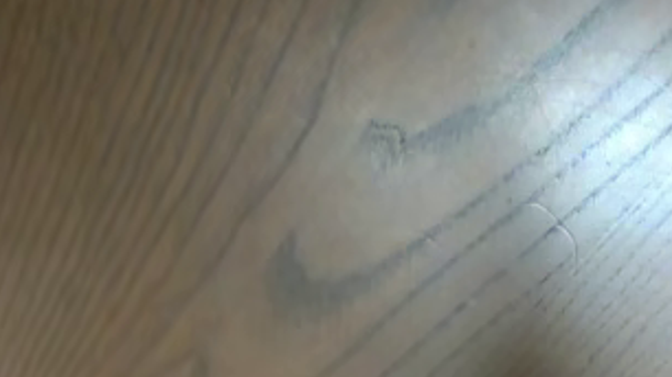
The surface at column 629, row 338 is how far from the camera?
Answer:
Approx. 0.288 metres.
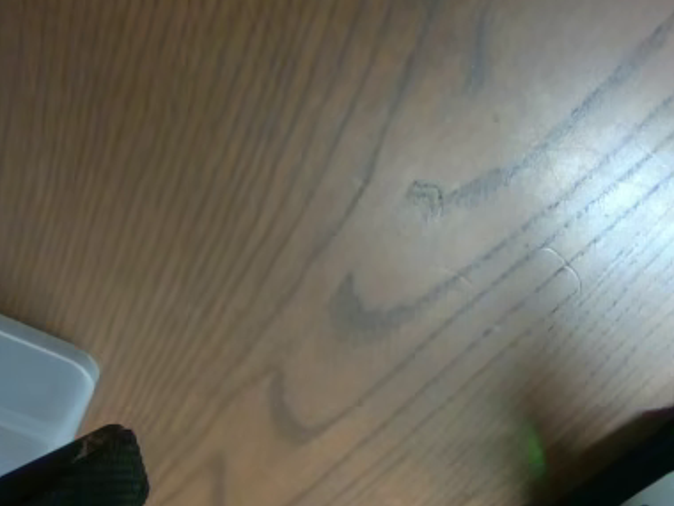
The surface at column 651, row 329 is how far from the camera?
Answer:
Approx. 0.266 metres.
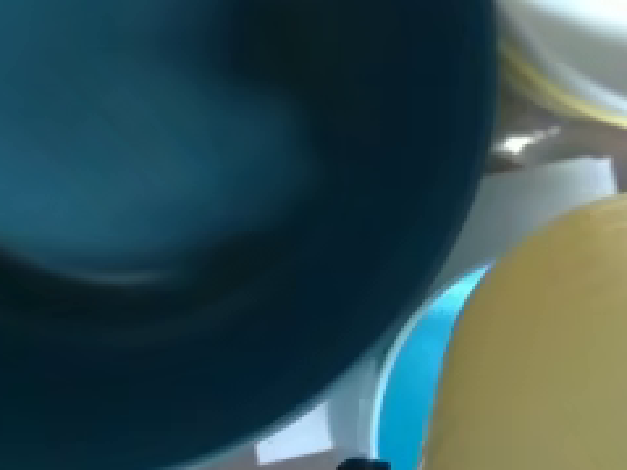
The surface at column 6, row 466 is how far from the camera?
Answer:
Approx. 0.163 metres.
